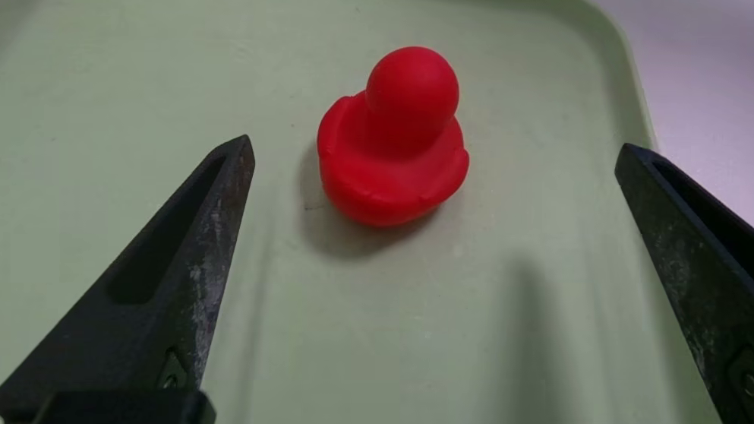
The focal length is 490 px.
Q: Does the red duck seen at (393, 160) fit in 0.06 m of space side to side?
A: Yes
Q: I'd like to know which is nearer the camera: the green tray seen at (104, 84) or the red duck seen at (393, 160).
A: The red duck
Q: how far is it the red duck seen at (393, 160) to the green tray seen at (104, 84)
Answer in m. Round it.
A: 0.11 m
